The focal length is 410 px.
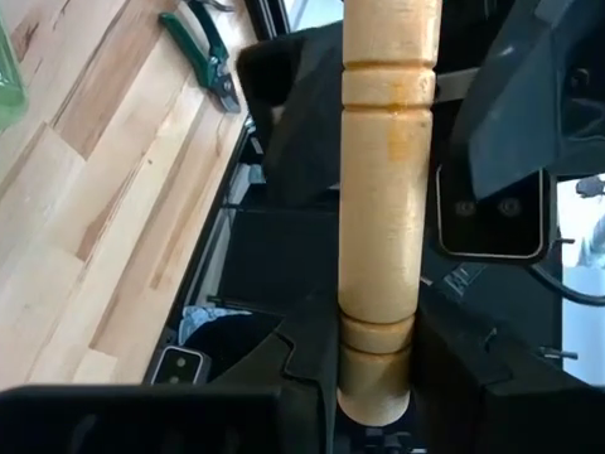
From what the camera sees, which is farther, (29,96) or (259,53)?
(29,96)

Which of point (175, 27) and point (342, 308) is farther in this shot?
point (175, 27)

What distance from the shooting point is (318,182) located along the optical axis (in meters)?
0.106

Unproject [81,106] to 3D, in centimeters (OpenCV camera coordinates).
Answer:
(-15.9, -8.7, 30.5)

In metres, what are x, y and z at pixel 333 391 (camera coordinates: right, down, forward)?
(0.006, 0.029, 0.073)

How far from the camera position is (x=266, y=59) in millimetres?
168

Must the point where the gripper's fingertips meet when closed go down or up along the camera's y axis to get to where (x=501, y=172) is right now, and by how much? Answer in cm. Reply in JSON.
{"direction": "up", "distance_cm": 3.1}

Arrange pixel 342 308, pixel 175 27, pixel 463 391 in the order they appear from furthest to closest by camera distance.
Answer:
pixel 175 27, pixel 342 308, pixel 463 391

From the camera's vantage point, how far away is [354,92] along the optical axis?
2.89 inches

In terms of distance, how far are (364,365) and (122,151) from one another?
32.6cm

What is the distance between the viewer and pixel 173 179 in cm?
42.7

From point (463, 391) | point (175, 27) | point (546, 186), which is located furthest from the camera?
point (175, 27)

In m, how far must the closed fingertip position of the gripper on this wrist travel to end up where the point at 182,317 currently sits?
0.397

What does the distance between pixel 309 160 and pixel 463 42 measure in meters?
0.079

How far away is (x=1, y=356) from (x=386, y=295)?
0.291 metres

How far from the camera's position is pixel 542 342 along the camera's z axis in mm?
1649

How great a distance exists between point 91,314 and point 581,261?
13.663 feet

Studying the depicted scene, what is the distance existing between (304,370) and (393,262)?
0.096 ft

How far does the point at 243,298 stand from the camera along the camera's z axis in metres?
2.152

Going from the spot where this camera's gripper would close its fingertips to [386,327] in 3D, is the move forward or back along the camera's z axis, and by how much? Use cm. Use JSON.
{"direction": "back", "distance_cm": 2.5}

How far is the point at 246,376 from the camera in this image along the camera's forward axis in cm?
5.9

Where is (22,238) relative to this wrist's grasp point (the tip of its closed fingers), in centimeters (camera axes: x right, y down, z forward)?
(-19.9, -1.2, 16.7)

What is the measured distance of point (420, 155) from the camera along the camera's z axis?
75 millimetres

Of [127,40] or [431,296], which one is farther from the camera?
[127,40]

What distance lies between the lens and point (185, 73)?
42.1 centimetres

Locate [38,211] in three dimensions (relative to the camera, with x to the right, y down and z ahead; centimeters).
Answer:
(-17.6, -1.0, 28.3)

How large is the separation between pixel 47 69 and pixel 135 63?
87mm
